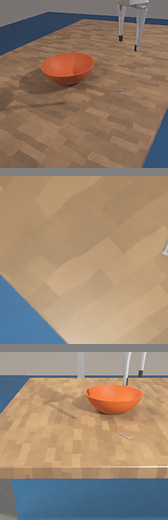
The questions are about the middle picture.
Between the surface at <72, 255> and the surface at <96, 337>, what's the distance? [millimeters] 75 mm.
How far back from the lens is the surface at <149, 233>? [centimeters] 28.6 cm.
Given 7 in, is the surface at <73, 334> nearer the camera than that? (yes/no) No.
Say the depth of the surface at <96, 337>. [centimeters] 32.4 cm.
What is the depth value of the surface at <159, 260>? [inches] 11.5 in.
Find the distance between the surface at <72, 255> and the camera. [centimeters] 30.1 cm.
